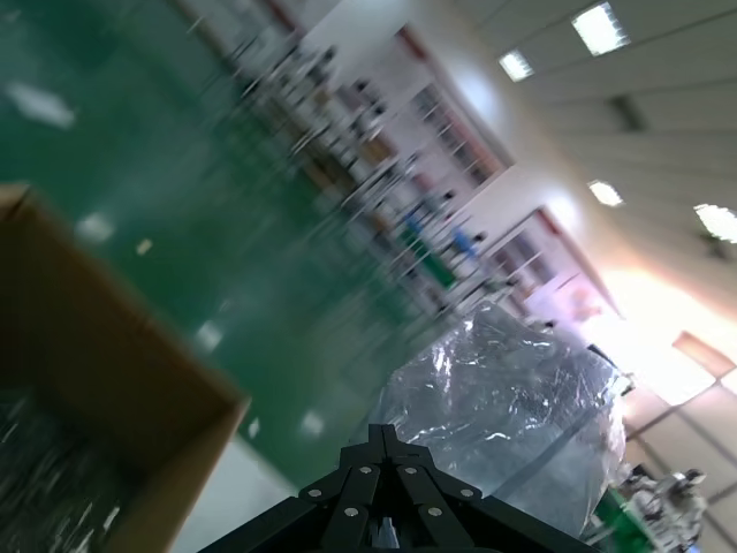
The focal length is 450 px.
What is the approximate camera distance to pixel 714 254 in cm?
544.3

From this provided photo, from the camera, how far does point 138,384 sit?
14.91 inches

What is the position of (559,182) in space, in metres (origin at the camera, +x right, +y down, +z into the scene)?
(2.983, -1.418, 6.932)

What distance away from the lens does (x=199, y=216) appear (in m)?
2.852

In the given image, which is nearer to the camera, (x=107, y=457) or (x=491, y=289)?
(x=107, y=457)

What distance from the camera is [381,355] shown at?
3.783 m

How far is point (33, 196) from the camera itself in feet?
1.130

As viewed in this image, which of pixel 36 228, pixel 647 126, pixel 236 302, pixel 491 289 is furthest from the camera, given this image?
pixel 491 289

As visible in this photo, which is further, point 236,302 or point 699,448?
point 699,448

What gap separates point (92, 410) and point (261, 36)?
6411 millimetres

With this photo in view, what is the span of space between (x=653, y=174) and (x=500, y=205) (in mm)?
2091

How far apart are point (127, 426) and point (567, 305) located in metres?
7.544

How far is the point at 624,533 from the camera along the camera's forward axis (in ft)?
13.479

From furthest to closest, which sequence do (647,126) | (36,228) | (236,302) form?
(647,126), (236,302), (36,228)

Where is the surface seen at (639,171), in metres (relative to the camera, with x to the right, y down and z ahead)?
(3.396, -1.282, 5.544)

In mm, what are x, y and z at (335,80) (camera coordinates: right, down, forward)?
(-412, -2692, 6234)

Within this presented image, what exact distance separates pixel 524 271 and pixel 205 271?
5624mm

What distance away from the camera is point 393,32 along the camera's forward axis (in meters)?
6.226

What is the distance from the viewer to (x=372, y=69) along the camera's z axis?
627.2 centimetres

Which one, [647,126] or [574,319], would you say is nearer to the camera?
[647,126]

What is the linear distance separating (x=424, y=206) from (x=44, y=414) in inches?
246.02

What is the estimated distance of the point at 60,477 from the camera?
0.352 meters

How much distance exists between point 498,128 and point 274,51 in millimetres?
3358
